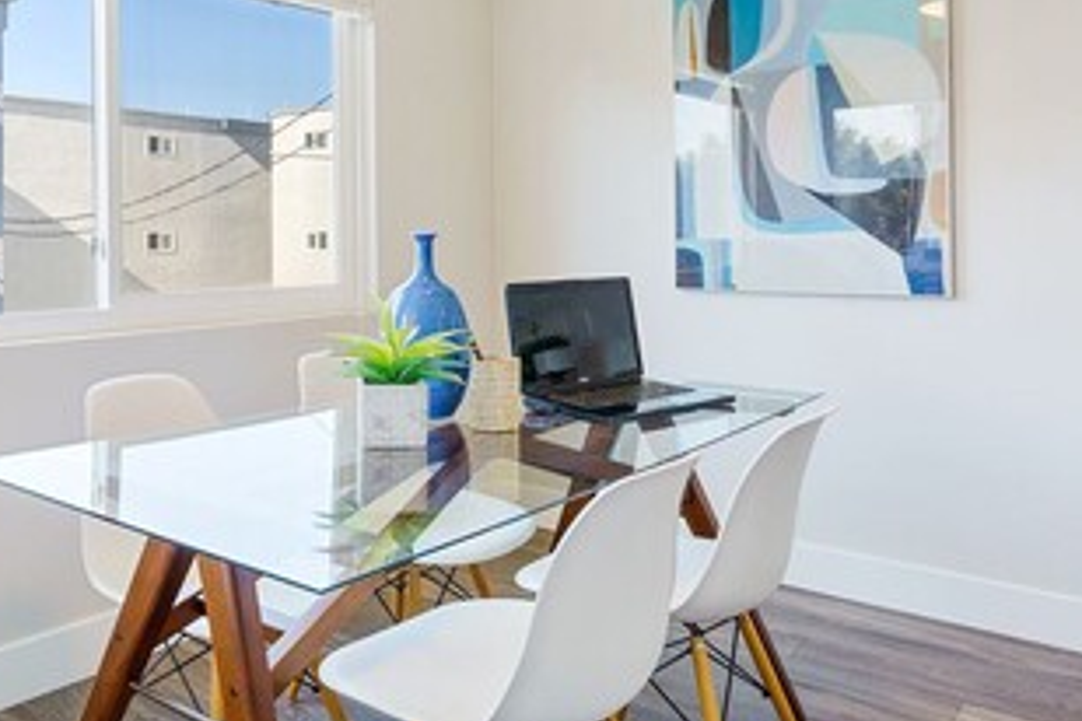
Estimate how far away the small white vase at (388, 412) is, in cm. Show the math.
Edge pixels: (356, 417), (429, 417)
Physical span ≈ 13.8 cm
Apparent span = 429 - 356 = 73 px
Focal length ≈ 1030 px
Distance = focal length * physical span / apparent span = 1030 * 13.8 / 73 = 194.7 cm
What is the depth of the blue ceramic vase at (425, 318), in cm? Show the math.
Edge pixels: (420, 231), (438, 422)
Physical span ≈ 39.5 cm
Apparent span = sqrt((438 - 420)^2 + (422 - 231)^2) = 192 px
Distance = focal length * physical span / apparent span = 1030 * 39.5 / 192 = 211.9 cm
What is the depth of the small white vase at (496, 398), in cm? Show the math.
Edge pixels: (492, 354), (492, 433)
Physical span ≈ 16.0 cm
Apparent span = 433 - 354 = 79 px
Distance = focal length * physical span / apparent span = 1030 * 16.0 / 79 = 208.6 cm
